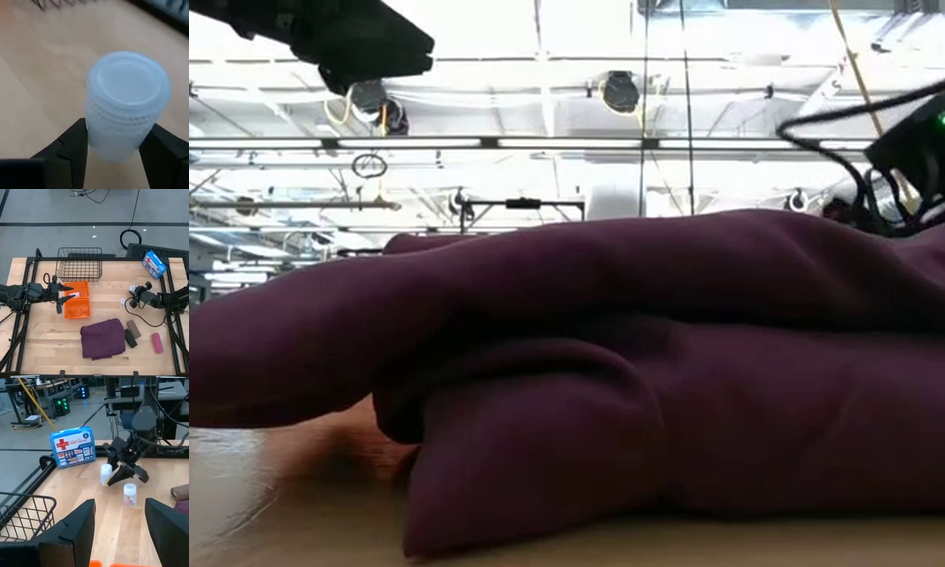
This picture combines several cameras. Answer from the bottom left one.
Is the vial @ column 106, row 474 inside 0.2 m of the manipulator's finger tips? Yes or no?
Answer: no
